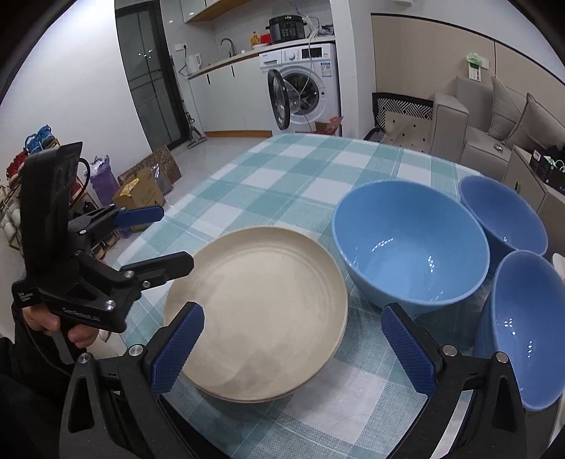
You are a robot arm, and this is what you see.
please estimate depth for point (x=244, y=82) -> 154.3 cm
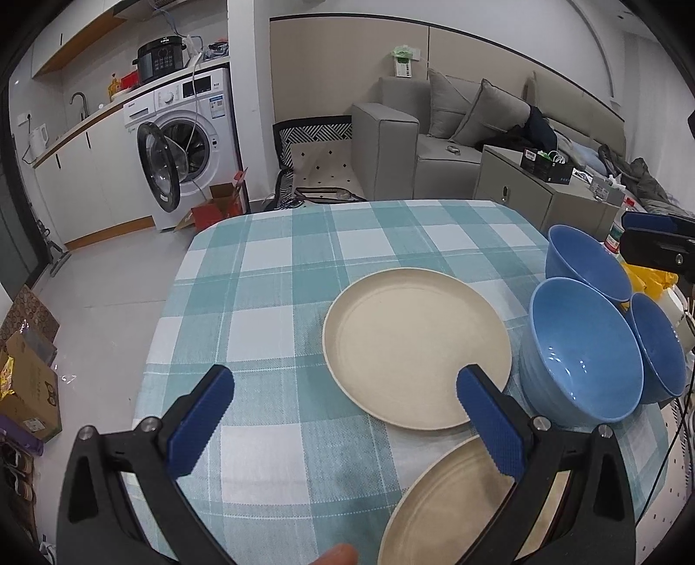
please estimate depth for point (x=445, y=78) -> 114.8 cm
